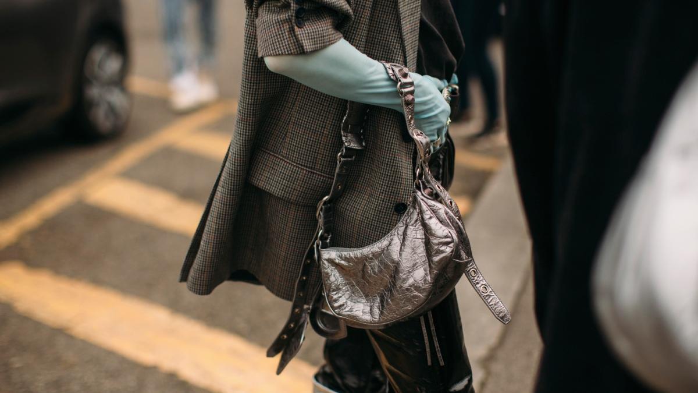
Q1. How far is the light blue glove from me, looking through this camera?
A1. 1.60m

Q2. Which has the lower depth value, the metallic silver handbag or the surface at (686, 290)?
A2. the surface at (686, 290)

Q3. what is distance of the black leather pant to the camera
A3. 1.74m

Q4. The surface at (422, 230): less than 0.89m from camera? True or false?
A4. false

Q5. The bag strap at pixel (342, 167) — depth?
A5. 1.67m

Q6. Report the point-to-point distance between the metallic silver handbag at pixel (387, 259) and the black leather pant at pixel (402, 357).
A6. 0.20m

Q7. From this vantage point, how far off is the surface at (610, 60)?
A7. 1.19m

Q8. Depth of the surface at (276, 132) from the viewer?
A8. 1.72m

